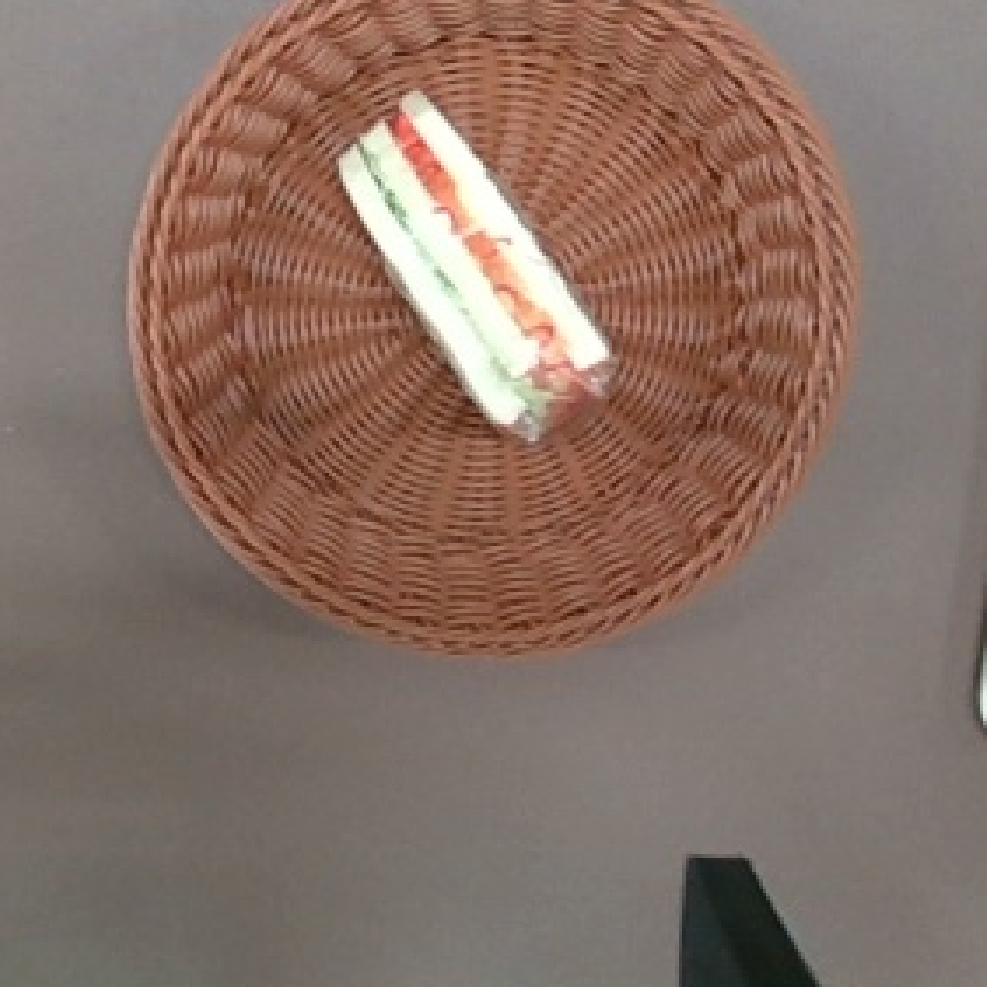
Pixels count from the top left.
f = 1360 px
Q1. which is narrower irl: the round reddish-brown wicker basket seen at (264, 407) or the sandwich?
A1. the sandwich

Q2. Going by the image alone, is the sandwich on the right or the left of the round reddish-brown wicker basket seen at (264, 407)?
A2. right

